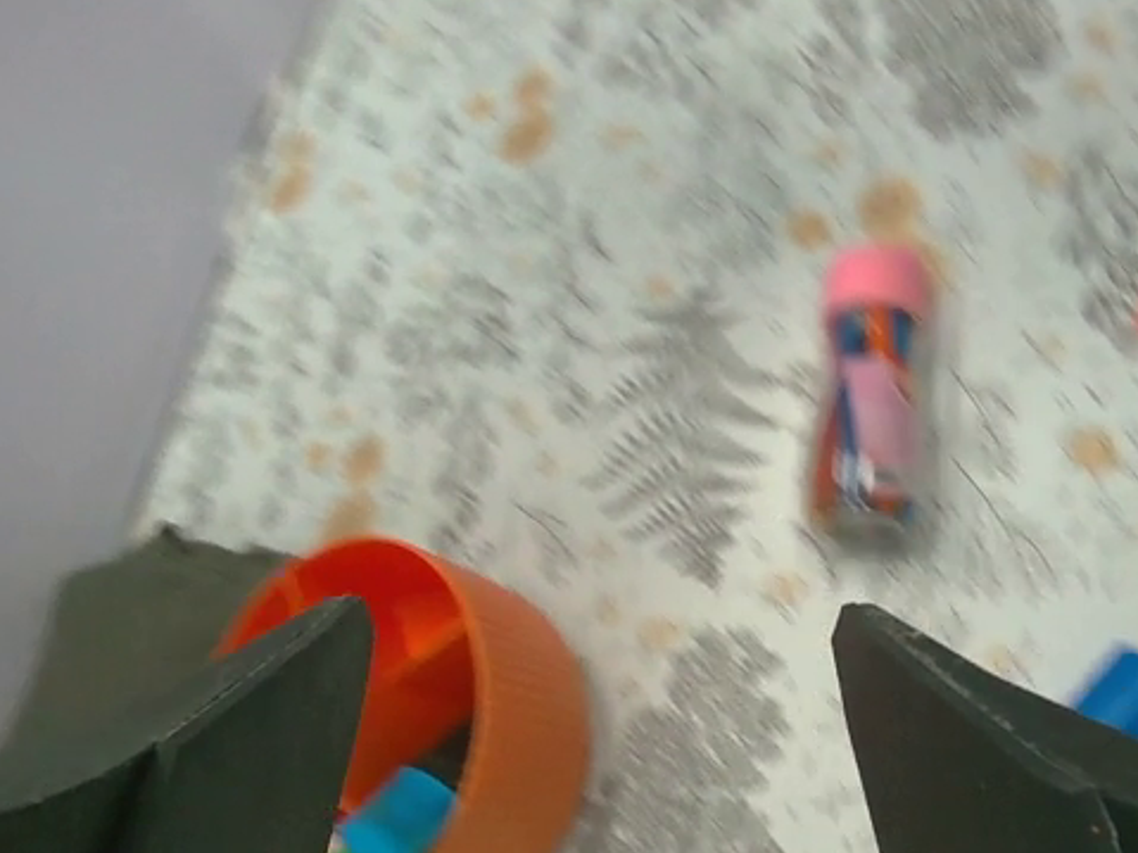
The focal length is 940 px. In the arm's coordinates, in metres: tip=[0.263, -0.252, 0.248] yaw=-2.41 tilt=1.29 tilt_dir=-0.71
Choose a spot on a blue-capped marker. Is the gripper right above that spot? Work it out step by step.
Blue-capped marker: pixel (1136, 692)
Spot straight below the gripper: (868, 773)
Gap right in the image: about 0.092 m
Gap up in the image: about 0.019 m
Image right, in the arm's axes = (cos(yaw), sin(yaw)) = (cos(-2.41), sin(-2.41)) = (-0.744, -0.668)
Image up, in the arm's axes = (-sin(yaw), cos(yaw)) = (0.668, -0.744)
Move = gap right * image right + gap up * image up = 0.092 * (-0.744, -0.668) + 0.019 * (0.668, -0.744) = (-0.056, -0.076) m
Target = tip + move = (0.263, -0.252) + (-0.056, -0.076) = (0.207, -0.328) m
Length of the move = sqrt((-0.056)^2 + (-0.076)^2) = 0.094 m
Lined up (within 0.02 m)? 0.094 >= 0.02, so no
